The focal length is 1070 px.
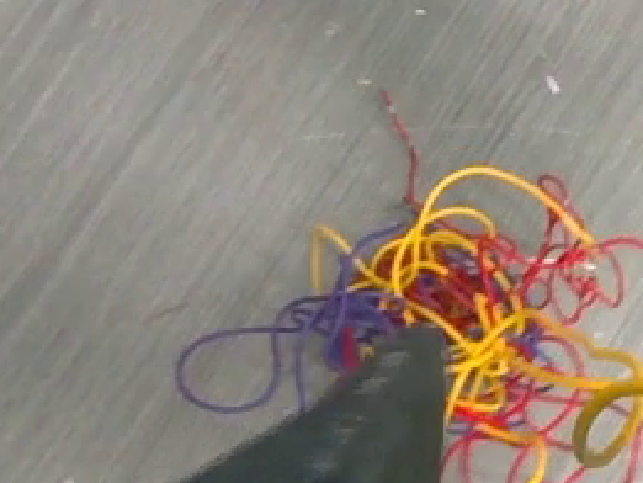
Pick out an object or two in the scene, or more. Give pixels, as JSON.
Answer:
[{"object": "cables", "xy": [489, 321]}]

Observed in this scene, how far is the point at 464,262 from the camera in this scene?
1.314 ft

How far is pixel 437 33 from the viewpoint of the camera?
0.408 metres

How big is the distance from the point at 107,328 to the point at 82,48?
0.329ft

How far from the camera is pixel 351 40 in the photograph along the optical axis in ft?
1.338

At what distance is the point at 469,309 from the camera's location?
395mm

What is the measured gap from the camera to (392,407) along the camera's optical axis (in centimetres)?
11.0

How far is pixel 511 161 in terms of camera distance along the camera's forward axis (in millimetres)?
406

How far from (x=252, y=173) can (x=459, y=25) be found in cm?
9.6

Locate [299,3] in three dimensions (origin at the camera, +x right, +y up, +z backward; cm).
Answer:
(-0.6, 8.9, -40.8)

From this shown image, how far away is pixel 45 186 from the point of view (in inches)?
15.96

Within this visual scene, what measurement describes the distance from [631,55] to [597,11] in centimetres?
2.2

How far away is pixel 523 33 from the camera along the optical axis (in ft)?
1.339

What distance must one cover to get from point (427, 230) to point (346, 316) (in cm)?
4.6

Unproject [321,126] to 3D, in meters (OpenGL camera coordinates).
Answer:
(0.002, 0.043, -0.406)
